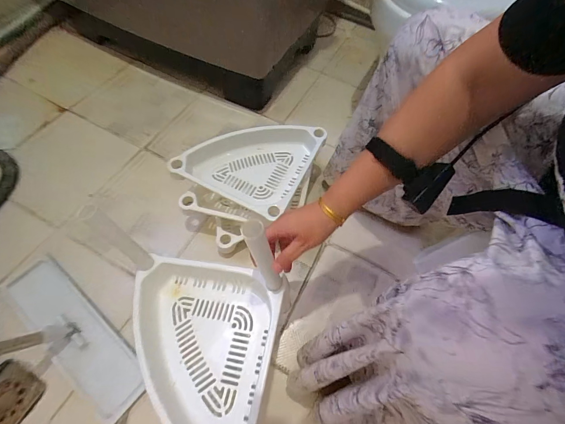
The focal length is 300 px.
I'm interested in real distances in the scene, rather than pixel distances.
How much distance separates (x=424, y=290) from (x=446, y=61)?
253 mm

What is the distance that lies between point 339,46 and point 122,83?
2.828ft

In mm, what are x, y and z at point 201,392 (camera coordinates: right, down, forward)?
(-122, 272, 473)

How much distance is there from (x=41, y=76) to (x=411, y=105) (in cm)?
129.7

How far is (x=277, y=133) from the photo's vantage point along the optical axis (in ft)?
2.459

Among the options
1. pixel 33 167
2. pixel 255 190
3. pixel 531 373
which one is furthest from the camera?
pixel 33 167

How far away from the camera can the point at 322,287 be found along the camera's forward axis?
72.9 centimetres

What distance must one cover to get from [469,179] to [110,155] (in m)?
0.937

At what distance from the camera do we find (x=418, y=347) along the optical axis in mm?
219

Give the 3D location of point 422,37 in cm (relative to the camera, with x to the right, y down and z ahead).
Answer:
(19.1, -23.9, 39.1)

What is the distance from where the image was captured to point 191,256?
0.754 metres

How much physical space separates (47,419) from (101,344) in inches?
5.59

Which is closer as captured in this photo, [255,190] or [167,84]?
[255,190]

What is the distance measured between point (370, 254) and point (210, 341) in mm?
444

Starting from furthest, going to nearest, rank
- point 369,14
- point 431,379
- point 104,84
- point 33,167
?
point 369,14
point 104,84
point 33,167
point 431,379

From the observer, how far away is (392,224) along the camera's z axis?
78.1cm

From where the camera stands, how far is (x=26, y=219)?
772 millimetres

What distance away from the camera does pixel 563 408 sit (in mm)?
179

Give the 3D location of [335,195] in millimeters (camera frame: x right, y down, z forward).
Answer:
(70, -23, 391)

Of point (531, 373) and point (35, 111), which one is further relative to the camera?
point (35, 111)

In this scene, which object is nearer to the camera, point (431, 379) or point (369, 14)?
point (431, 379)

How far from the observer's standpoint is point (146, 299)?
539mm

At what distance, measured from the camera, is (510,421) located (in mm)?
191
